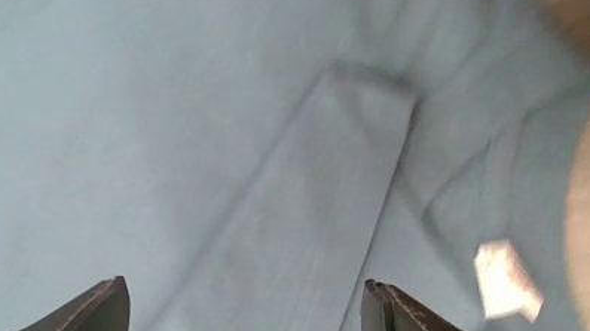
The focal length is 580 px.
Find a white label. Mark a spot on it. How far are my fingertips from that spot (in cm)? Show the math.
Where the fingertips would meet: pixel (245, 296), depth ~ 14.9 cm
White label: pixel (510, 293), depth ~ 24.5 cm
Ahead = object depth - fingertip depth = 24.5 - 14.9 = 9.6 cm
Right of the fingertips ~ 11.0 cm
Down from the fingertips ~ 1.0 cm
Distance = sqrt(ahead**2 + right**2 + down**2) = sqrt(9.6**2 + 11.0**2 + 1.0**2) = 14.6 cm
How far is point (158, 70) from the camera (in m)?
0.30
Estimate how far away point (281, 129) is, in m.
0.28
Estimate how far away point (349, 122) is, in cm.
26.4
